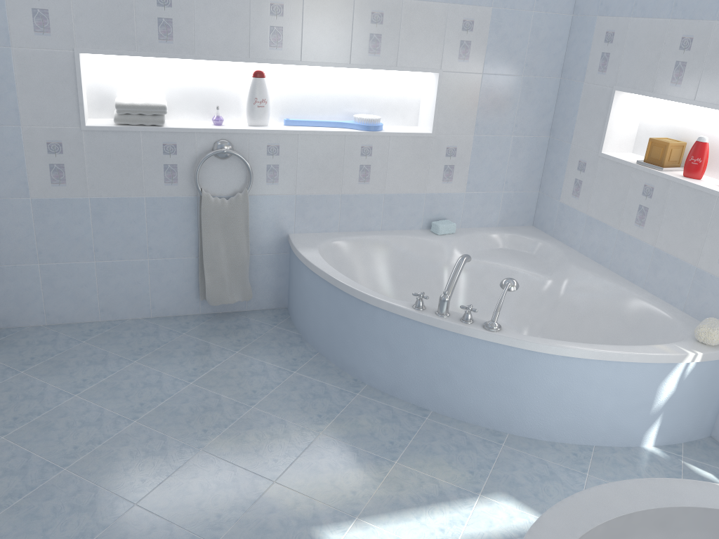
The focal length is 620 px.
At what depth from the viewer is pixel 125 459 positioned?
7.50ft

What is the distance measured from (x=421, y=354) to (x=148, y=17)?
6.30 ft

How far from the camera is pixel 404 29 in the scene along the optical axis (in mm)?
3159

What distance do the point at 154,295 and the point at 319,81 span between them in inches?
56.4

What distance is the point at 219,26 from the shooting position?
2.88 meters

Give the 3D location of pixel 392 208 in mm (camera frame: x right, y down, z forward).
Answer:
(185, -348, 3523)

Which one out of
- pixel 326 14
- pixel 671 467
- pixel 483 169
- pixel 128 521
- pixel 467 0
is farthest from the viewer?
pixel 483 169

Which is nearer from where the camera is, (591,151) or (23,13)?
(23,13)

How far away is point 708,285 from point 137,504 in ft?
7.97

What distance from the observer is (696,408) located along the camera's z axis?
2.59 meters

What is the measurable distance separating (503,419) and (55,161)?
7.61 ft

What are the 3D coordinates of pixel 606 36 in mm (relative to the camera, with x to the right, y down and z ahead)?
(1262, -1191, 3185)

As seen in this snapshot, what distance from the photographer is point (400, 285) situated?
350 centimetres

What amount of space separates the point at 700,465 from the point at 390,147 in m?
2.08

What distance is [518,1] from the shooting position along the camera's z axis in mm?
3292

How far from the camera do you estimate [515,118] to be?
140 inches

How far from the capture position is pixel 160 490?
216 cm

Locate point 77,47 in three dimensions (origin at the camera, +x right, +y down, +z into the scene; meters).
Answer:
(-1.24, -0.98, 2.73)

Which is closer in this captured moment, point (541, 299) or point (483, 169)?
point (541, 299)

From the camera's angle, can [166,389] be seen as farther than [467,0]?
No

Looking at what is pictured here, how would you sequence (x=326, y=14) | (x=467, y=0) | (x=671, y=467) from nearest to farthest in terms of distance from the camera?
(x=671, y=467), (x=326, y=14), (x=467, y=0)

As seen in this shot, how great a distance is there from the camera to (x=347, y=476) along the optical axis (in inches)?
90.3

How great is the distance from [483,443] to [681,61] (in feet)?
6.18
